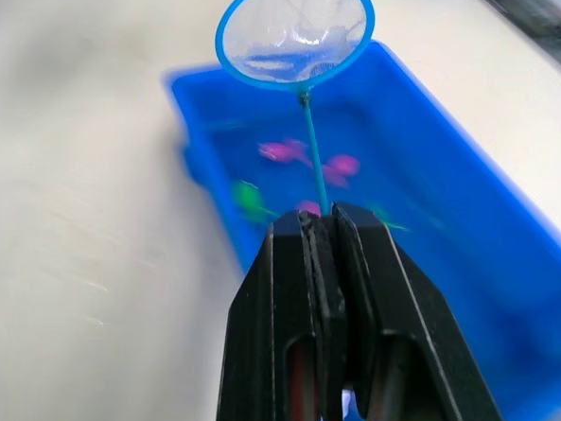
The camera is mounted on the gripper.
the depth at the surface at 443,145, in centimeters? About 29.7 cm
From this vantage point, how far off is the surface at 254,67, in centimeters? About 17.7 cm
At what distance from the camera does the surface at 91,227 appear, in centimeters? About 28.6 cm
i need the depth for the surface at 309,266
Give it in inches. About 2.6 in
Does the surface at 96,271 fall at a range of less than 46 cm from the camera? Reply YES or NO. YES
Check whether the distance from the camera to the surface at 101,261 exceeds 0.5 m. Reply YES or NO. NO
